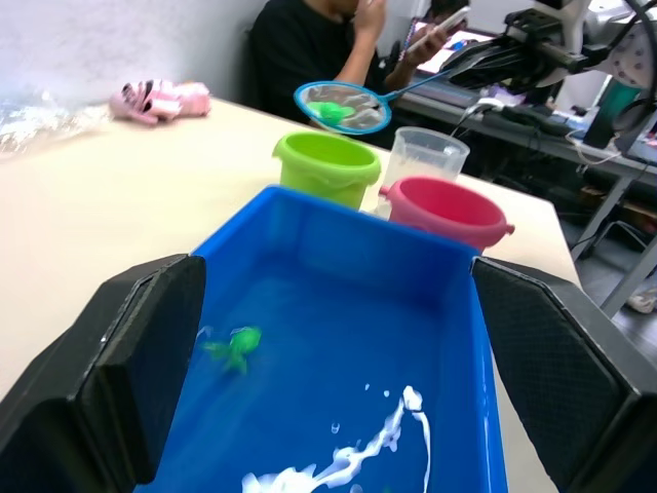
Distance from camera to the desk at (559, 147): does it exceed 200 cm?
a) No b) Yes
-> a) No
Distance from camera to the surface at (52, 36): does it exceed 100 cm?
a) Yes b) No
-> b) No
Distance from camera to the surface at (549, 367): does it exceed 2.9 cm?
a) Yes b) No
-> a) Yes
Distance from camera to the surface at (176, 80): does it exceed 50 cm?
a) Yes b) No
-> a) Yes
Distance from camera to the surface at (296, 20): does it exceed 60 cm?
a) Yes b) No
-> a) Yes
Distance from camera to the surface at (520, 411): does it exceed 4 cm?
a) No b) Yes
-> b) Yes
